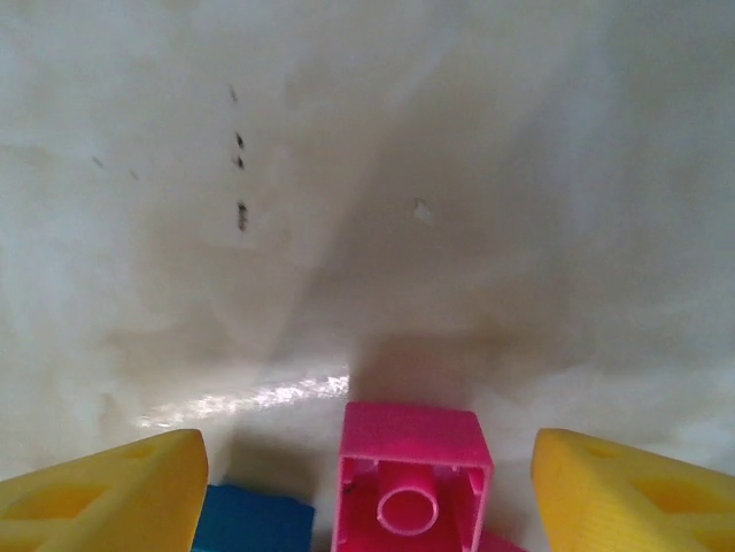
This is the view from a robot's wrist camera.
If the blue lego near (241, 520) were pushed straight toward the pink lego near (415, 462), which way would it move from the camera's view, right or left?
(A) right (B) left
A
Which piece, left or right, would the pink lego near (415, 462) land in if the picture were sliced top to bottom at a point between the pink lego near (415, 462) and the blue lego near (241, 520)?
(A) left (B) right
B
